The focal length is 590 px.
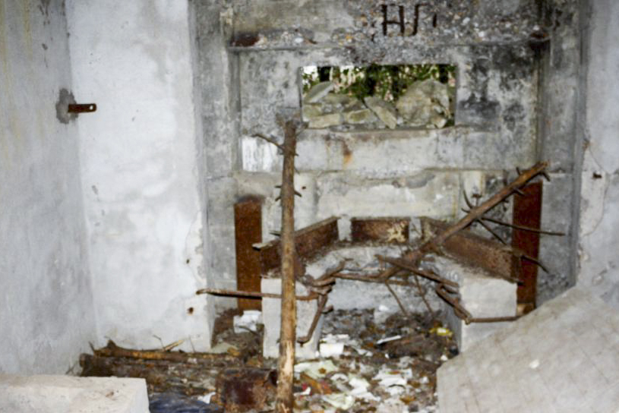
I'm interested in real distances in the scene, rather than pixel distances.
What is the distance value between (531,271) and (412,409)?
72.6 inches

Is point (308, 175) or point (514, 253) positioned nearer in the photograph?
point (514, 253)

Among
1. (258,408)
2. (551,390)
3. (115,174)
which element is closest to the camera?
(551,390)

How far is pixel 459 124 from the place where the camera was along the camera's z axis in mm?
5511

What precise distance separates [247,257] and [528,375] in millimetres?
2677

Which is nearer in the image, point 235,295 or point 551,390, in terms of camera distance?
point 551,390

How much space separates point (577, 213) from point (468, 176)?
3.24ft

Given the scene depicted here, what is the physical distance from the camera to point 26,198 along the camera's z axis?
4168 mm

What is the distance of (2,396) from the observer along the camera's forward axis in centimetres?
309

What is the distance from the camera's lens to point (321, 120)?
5.79 m

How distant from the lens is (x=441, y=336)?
17.5ft

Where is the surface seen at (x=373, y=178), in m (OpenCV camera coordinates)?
(0.60, -0.26, 5.59)

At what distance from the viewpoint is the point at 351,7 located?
5.17 metres

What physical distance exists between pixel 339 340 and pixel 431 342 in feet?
2.76

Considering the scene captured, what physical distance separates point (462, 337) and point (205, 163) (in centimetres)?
272

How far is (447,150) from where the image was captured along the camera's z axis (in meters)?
5.54

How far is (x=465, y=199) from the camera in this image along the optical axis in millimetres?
5080

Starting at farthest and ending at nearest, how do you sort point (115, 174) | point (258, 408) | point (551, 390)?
point (115, 174) → point (258, 408) → point (551, 390)

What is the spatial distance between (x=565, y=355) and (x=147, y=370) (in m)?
3.32

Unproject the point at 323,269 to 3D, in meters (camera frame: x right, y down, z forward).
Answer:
(0.13, 0.54, 5.06)

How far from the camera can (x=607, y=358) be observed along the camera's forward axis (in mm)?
3455

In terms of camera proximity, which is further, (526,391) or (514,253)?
(514,253)

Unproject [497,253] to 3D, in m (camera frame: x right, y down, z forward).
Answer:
(1.53, 0.38, 4.78)
